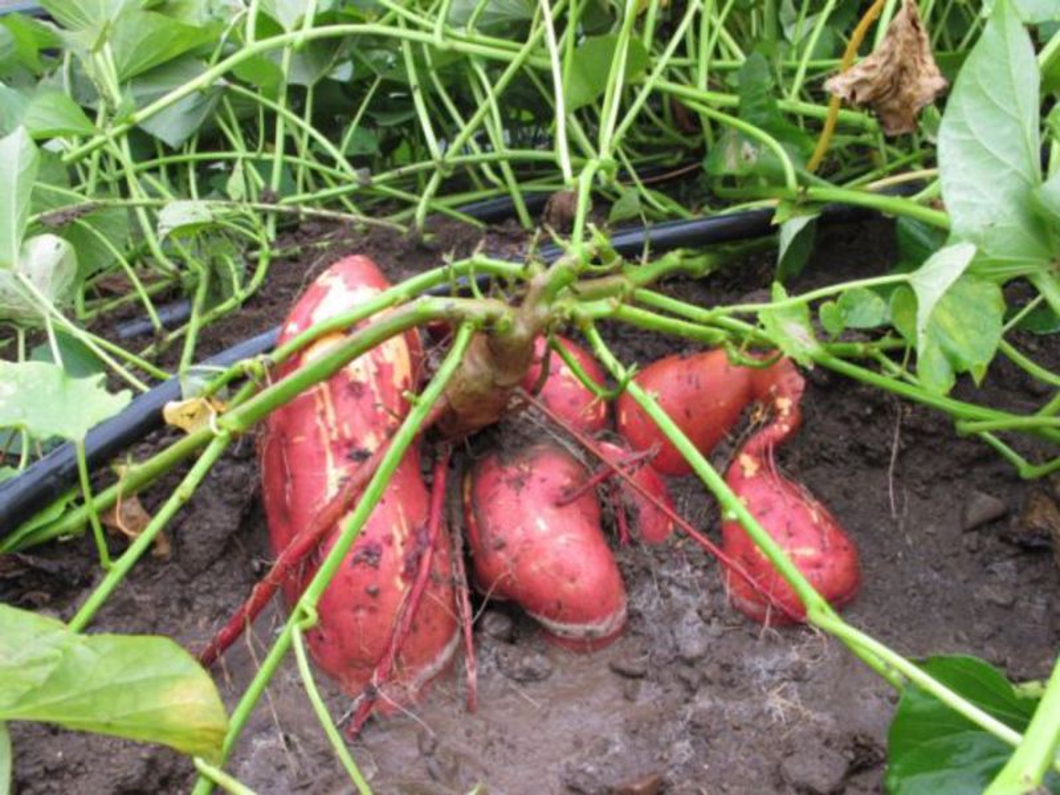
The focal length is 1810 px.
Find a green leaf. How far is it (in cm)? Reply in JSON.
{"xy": [953, 330], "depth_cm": 94.2}
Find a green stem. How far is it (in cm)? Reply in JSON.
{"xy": [151, 530], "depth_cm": 92.4}
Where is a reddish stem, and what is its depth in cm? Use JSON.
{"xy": [408, 600], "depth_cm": 98.7}
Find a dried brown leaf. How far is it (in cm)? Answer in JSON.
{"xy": [134, 522], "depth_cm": 101.9}
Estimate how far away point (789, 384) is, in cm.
107.2
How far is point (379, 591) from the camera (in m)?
0.985
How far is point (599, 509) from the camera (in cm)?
106.3
